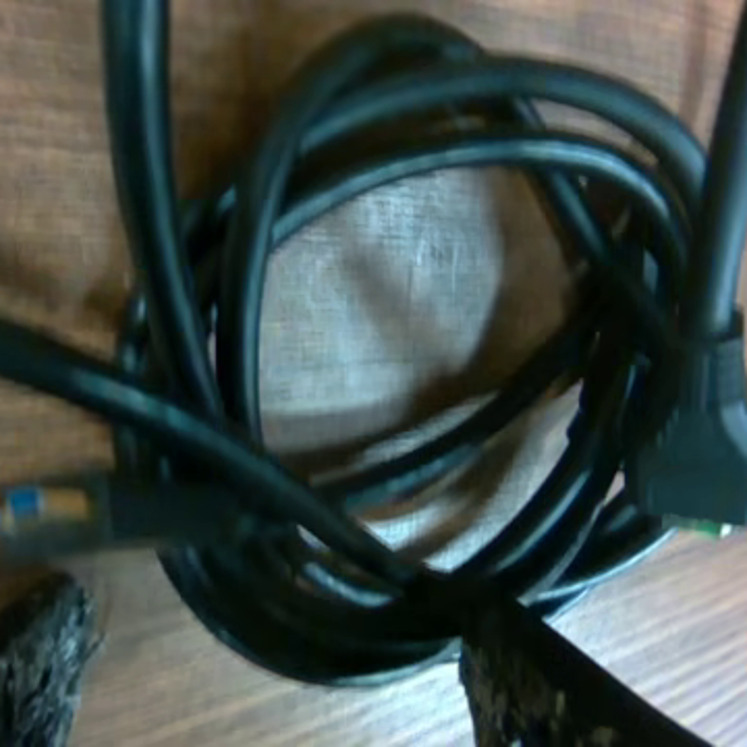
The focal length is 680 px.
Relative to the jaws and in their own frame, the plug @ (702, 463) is 6 centimeters to the right, 2 centimeters up and 1 centimeter forward.
